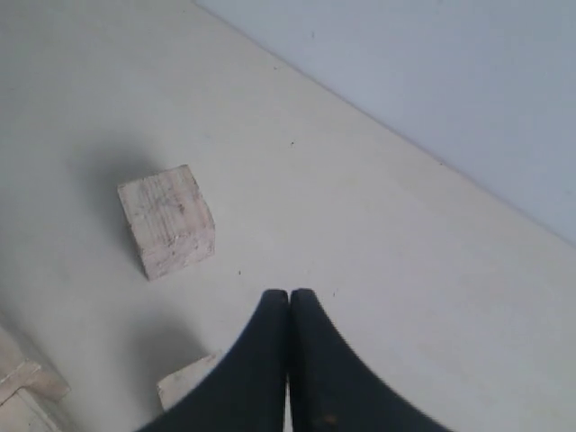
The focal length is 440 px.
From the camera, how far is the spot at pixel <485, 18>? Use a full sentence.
Measured from the camera, the spot at pixel <485, 18> is 29.3 cm away.
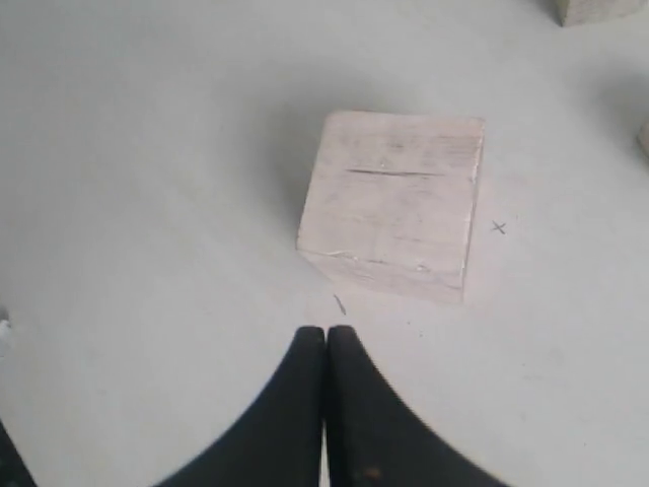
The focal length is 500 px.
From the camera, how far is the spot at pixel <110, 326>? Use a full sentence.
Measured from the camera, the spot at pixel <110, 326> is 35.6 cm away.
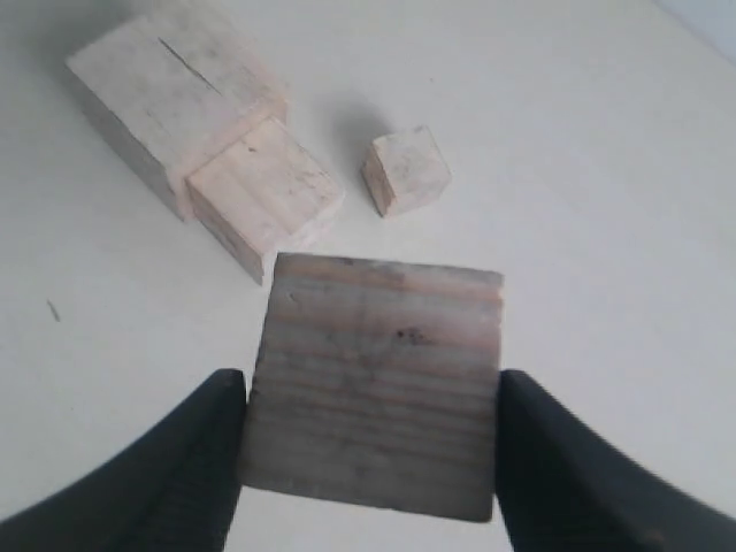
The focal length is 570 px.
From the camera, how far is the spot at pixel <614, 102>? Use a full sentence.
Measured from the camera, the spot at pixel <614, 102> is 43.0 cm away.
